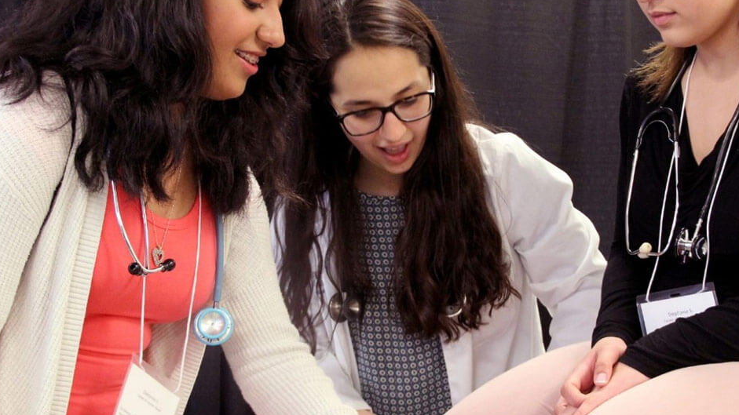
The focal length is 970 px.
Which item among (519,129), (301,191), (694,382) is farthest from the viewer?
(519,129)

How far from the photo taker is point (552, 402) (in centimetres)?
138

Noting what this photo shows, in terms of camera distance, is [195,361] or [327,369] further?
[327,369]

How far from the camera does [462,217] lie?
178cm

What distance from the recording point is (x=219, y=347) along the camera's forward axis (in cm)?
221

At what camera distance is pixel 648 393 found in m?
1.21

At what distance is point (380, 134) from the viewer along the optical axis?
65.5 inches

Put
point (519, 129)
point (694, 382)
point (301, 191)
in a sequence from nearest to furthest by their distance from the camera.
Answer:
point (694, 382) < point (301, 191) < point (519, 129)

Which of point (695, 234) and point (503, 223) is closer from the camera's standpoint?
point (695, 234)

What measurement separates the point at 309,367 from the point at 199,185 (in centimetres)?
31

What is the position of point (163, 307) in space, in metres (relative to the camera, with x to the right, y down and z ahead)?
(-0.28, 0.13, 1.30)

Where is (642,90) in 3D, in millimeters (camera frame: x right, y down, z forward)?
(428, -183, 1503)

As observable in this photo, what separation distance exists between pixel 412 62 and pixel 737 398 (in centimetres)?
80

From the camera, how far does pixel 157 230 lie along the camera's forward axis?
1281 millimetres

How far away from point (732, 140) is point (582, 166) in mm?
1165

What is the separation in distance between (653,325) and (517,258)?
20.4 inches

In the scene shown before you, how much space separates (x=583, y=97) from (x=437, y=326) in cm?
93

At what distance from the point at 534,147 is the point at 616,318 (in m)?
1.01

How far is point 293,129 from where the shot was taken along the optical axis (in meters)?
1.77

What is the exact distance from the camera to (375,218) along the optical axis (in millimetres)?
1834

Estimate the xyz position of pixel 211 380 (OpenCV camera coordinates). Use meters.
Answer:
(-0.36, 0.39, 2.22)

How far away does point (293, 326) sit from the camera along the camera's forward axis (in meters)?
1.45
